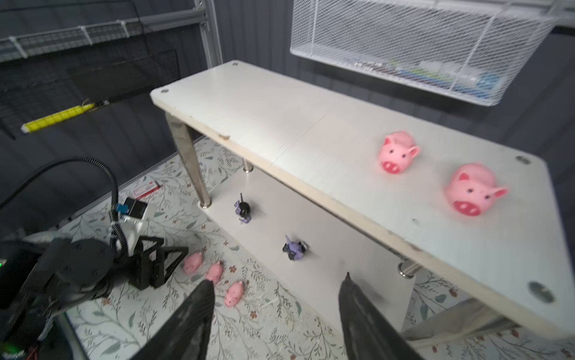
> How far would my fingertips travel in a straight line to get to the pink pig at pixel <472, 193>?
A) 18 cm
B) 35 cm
A
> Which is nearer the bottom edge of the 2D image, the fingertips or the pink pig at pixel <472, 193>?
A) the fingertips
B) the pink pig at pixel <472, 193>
A
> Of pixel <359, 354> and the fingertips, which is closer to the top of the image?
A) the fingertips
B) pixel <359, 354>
A
